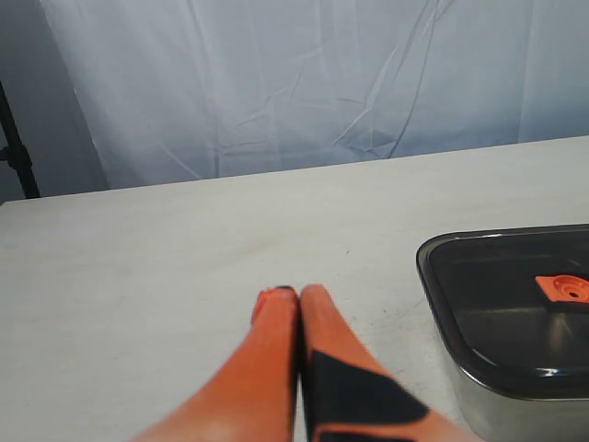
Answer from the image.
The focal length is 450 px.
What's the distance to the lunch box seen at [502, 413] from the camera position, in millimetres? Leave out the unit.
263
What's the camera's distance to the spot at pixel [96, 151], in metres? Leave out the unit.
0.727
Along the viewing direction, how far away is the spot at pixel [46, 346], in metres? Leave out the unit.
0.406
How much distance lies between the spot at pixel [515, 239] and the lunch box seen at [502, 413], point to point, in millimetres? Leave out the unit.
149
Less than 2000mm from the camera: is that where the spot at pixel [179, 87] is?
yes
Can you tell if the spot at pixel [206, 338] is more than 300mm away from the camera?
yes
